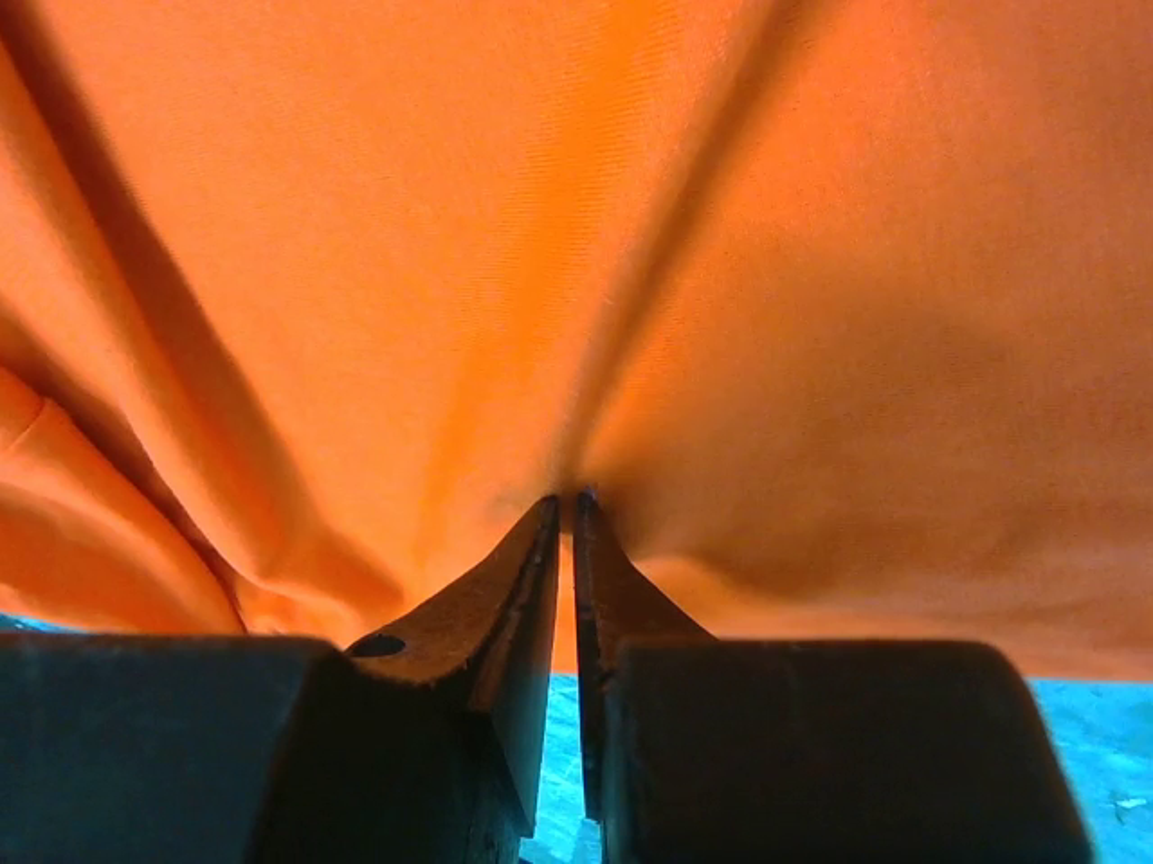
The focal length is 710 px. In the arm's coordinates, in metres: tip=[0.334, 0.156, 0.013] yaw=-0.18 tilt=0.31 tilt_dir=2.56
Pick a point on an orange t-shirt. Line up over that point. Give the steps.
Orange t-shirt: at (361, 272)
Spot straight below the gripper: (565, 516)
Gap right in the picture ≈ -0.036 m
Gap up in the picture ≈ 0.051 m
Picture right, in the arm's axes = (cos(yaw), sin(yaw)) = (cos(-0.18), sin(-0.18)) = (0.984, -0.179)
Picture up, in the arm's axes = (-sin(yaw), cos(yaw)) = (0.179, 0.984)
Move = gap right × picture right + gap up × picture up = -0.036 × (0.984, -0.179) + 0.051 × (0.179, 0.984) = (-0.026, 0.057) m
Goal = tip + move = (0.334, 0.156) + (-0.026, 0.057) = (0.308, 0.213) m
Length of the move = √((-0.026)² + 0.057²) = 0.063 m
Already lined up (within 0.02 m)? 0.063 ≥ 0.02, so no
